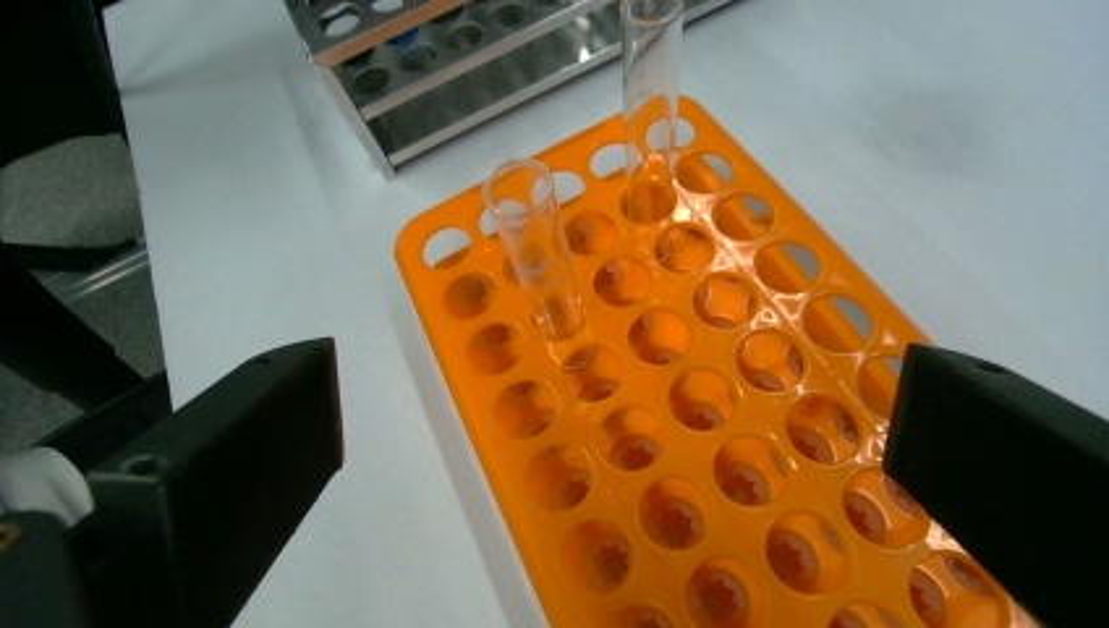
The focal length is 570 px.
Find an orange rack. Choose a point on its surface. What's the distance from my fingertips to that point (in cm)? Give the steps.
Where the fingertips would meet: pixel (599, 347), depth ≈ 11.2 cm
Orange rack: pixel (676, 433), depth ≈ 15.5 cm
Ahead = object depth - fingertip depth = 15.5 - 11.2 = 4.3 cm
Right of the fingertips ≈ 2.4 cm
Down from the fingertips ≈ 2.6 cm
Straight-line distance = √(ahead² + right² + down²) = √(4.3² + 2.4² + 2.6²) = 5.6 cm
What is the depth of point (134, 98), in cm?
35.6
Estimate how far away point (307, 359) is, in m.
0.085
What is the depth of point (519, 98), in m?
0.285
